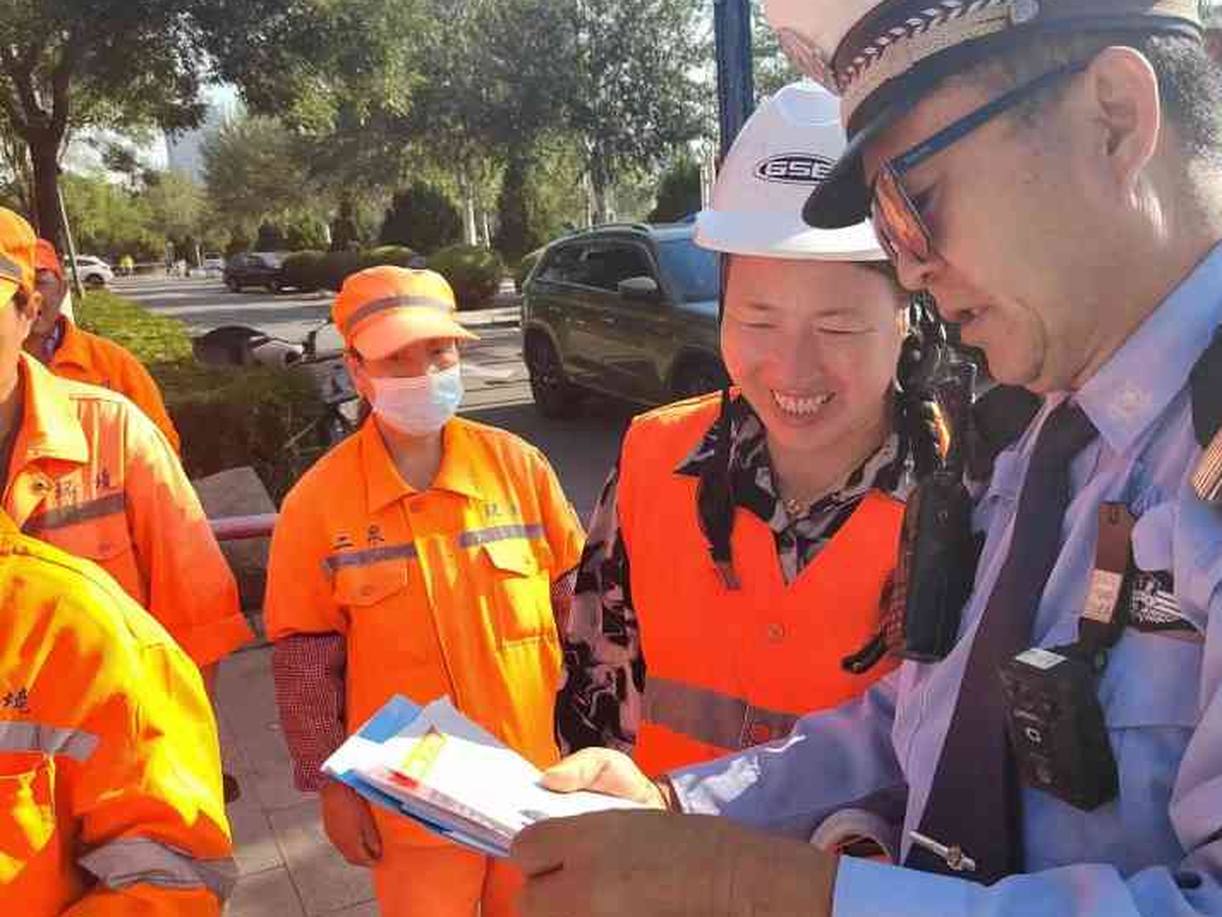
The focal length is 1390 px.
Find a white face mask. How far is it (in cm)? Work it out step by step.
Location: (419, 400)
Endpoints: (371, 407), (462, 394)
Span in pixels = sqrt((462 - 371)**2 + (407 - 394)**2) = 92 px
True span ~ 13.7 cm
Depth = focal length * true span / span in pixels = 1390 * 13.7 / 92 = 207.0 cm
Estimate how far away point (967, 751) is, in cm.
107.5
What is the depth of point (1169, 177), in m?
1.02
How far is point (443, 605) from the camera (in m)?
1.92
